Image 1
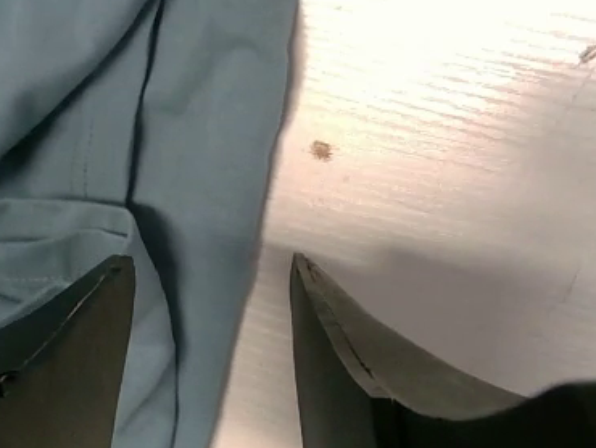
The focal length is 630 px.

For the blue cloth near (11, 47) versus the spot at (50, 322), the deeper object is the blue cloth near (11, 47).
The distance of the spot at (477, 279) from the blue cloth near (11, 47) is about 16.0 centimetres.
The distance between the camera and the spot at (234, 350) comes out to 21.0 centimetres.
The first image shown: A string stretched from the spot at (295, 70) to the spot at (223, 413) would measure 11.7 centimetres.
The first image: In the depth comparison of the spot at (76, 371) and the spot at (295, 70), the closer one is the spot at (76, 371).
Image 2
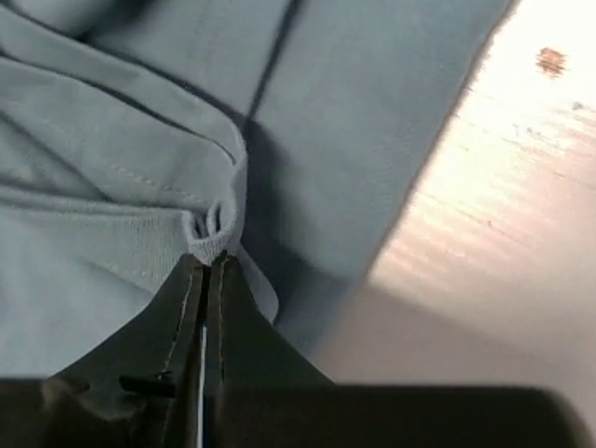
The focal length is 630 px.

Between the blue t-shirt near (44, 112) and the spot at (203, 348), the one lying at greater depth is the blue t-shirt near (44, 112).
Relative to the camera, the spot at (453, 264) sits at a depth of 15.4 centimetres.
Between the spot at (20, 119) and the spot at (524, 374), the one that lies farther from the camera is the spot at (20, 119).
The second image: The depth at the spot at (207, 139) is 16.7 centimetres.
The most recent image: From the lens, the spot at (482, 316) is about 15.2 centimetres away.
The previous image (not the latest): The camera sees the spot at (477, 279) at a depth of 17.9 centimetres.
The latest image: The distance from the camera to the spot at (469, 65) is 14.3 centimetres.
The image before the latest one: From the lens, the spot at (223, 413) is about 21.6 centimetres away.
